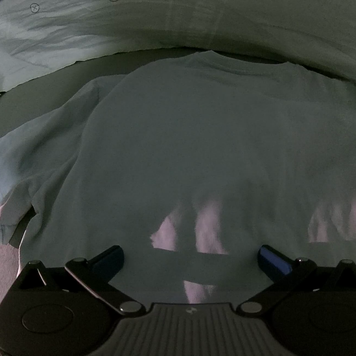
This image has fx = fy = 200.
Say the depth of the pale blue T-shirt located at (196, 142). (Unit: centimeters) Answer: 18.5 centimeters.
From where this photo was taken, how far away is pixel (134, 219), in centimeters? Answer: 15.0 centimeters.
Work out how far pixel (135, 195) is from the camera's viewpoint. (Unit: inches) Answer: 6.4 inches.
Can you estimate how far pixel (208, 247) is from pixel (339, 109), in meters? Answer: 0.274 meters.
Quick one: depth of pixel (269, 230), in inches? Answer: 5.4 inches.
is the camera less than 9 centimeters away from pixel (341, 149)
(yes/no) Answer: No.
